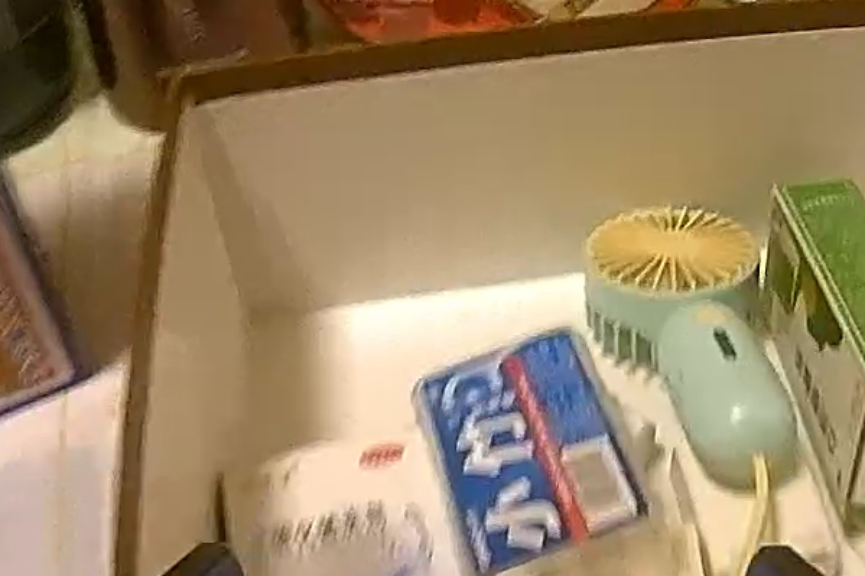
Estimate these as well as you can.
Operator: If an object sitting exactly at the photo's centre swapped places with the open box at (611, 44), which way would the open box at (611, 44) move, left or right?
Robot: left
Operator: Would moving the mint hand fan leftward in the camera view bring it horizontally closer to the blue-and-red pack?
Robot: yes
Operator: When handing tools across in bottom-to-top image order, which of the mint hand fan or the blue-and-red pack passes over last?
Robot: the mint hand fan
Operator: After rotating the photo 90 degrees clockwise, is the blue-and-red pack higher or lower than the mint hand fan?
Robot: higher
